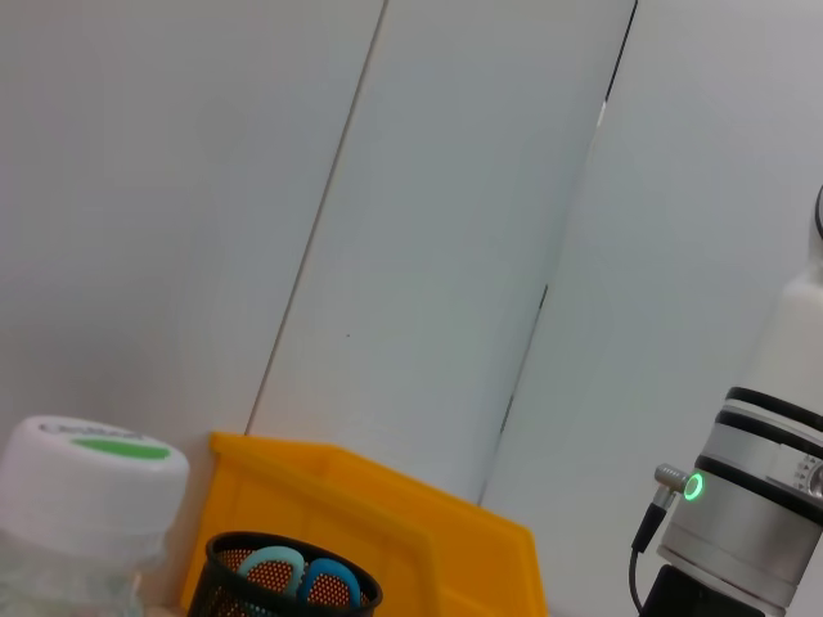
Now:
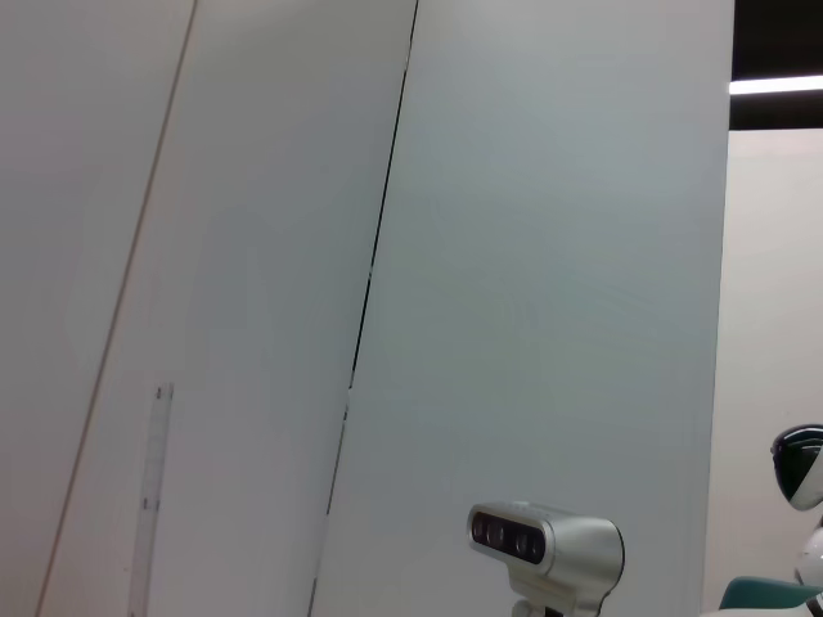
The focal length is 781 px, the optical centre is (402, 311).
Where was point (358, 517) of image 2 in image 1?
[562, 344]
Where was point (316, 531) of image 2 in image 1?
[519, 352]
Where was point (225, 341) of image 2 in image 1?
[456, 137]
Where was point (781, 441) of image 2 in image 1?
out of view
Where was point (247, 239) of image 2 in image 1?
[488, 32]
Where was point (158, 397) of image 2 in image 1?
[390, 179]
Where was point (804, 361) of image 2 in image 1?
out of view
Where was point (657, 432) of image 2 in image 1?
out of view
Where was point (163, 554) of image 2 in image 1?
[381, 331]
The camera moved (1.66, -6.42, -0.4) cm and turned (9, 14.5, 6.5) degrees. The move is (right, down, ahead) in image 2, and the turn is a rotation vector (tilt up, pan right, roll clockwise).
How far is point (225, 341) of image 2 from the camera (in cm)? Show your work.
Same point in image 1: (456, 137)
Lens distortion: small
Corrected for the turn = (456, 137) rotated by (-9, -14.5, -6.5) degrees = (244, 267)
Parallax in y = 267 − 341 = -74 px
Pixels from centre = 267 − 311 = -44 px
Depth = (focal length × move down − pixels from centre × move ahead) ÷ parallax = (781 × (-6.42) − (-44) × (-0.4)) ÷ (-74) = (-5014.02 − 17.6) ÷ (-74) = -5031.62 ÷ (-74) = 68.0 cm
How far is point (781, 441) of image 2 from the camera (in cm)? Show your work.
Same point in image 1: out of view, so can't triangulate
Estimated depth ≈ 198.8 cm
